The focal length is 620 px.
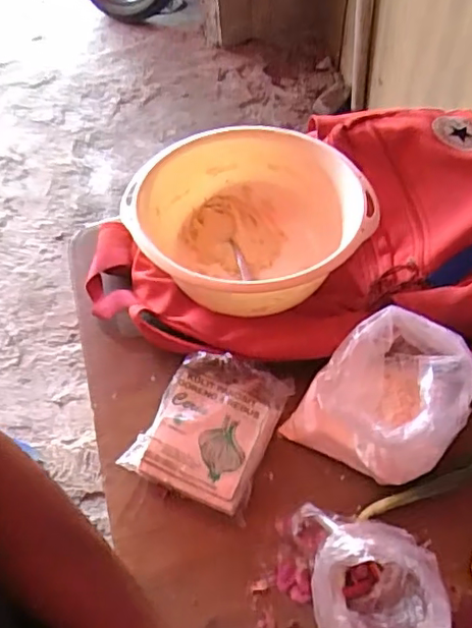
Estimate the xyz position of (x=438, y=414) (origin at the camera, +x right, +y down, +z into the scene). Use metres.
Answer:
(0.167, 0.083, 0.518)

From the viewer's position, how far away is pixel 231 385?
628 millimetres

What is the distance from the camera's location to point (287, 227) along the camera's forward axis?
2.469 ft

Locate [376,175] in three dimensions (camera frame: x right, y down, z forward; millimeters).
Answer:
(171, -168, 749)

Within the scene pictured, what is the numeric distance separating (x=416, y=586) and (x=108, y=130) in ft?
5.595

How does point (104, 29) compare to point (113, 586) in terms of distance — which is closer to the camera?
point (113, 586)

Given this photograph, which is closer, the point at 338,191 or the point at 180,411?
the point at 180,411

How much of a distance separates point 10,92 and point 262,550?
1928 mm

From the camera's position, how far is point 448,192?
2.330 feet

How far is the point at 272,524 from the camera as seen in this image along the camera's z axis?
59.9cm

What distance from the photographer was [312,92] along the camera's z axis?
1938mm

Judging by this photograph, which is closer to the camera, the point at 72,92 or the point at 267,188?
the point at 267,188

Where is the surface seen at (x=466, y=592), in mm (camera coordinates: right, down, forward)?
(204, 246, 563)

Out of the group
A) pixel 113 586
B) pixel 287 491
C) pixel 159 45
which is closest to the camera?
pixel 113 586

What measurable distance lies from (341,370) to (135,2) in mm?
2109

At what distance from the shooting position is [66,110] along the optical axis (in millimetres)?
2016

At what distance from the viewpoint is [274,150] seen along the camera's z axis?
739mm

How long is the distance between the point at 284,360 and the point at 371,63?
1.486 m

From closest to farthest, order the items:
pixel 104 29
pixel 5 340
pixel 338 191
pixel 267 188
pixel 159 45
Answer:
1. pixel 338 191
2. pixel 267 188
3. pixel 5 340
4. pixel 159 45
5. pixel 104 29

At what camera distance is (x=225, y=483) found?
0.595 m

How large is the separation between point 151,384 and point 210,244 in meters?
0.181

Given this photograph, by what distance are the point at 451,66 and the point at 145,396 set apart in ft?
3.725

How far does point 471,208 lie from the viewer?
0.689 m
